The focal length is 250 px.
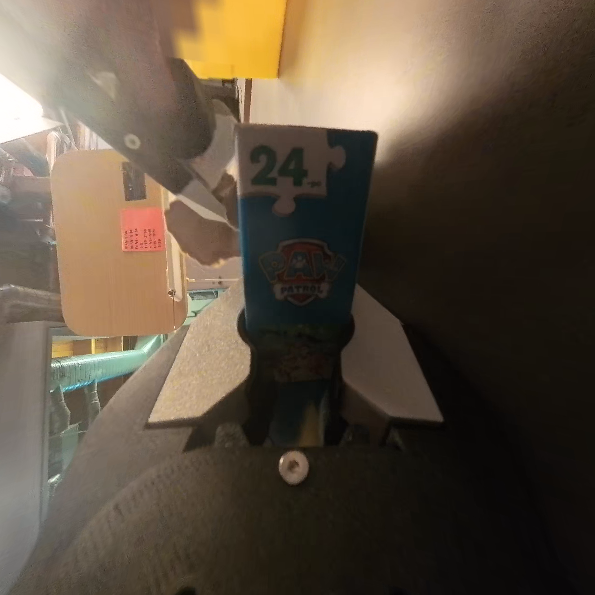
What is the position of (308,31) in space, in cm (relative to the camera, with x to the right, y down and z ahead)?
(0.8, -19.8, 18.6)

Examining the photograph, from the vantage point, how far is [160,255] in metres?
0.46

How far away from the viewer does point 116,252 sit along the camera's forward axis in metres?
0.46

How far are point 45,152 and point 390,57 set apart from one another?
428.8 centimetres

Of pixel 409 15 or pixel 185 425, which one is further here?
pixel 409 15

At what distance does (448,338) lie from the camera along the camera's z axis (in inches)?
3.16

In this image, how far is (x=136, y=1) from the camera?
0.287 ft

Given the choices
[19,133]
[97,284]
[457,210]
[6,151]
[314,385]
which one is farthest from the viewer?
[6,151]

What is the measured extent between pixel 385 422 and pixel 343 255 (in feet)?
0.16

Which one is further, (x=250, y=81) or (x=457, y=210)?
(x=250, y=81)

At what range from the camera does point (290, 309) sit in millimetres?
86

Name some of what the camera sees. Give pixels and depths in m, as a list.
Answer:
- box (306,225): 0.073 m

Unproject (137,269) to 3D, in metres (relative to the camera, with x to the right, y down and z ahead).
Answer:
(-0.297, -0.053, 0.463)

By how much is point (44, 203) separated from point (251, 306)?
12.563 ft

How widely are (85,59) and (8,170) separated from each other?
3493 millimetres

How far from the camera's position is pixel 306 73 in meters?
0.20

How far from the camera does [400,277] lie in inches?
3.96

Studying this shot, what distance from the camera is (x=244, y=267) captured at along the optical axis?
0.256 ft
